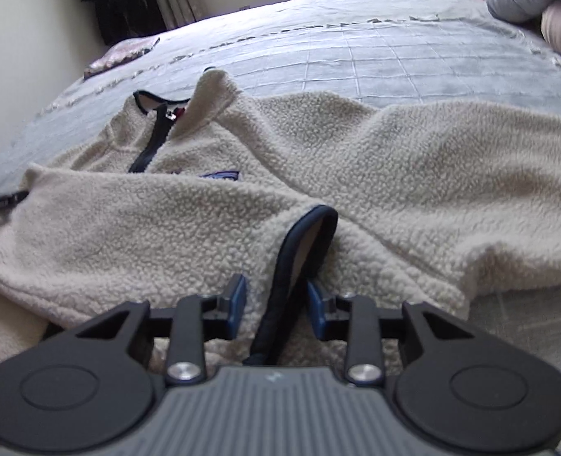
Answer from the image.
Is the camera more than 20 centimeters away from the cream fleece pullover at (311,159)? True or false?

true

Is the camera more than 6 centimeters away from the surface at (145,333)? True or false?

true

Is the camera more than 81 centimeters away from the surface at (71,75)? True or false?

true

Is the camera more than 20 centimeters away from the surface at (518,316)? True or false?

false

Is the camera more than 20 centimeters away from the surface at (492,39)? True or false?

true

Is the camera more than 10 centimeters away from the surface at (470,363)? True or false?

false

